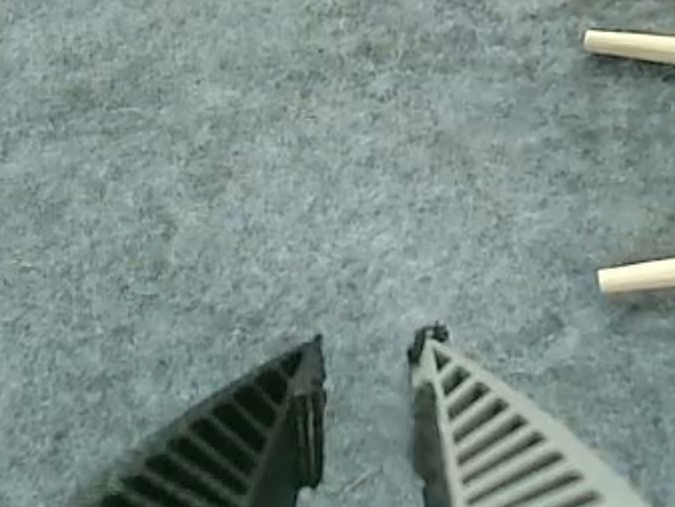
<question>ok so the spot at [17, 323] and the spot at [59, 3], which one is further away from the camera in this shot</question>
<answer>the spot at [59, 3]</answer>
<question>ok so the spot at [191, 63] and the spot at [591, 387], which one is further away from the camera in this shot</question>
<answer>the spot at [191, 63]</answer>
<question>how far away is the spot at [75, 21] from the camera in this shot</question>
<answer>23.6 centimetres</answer>
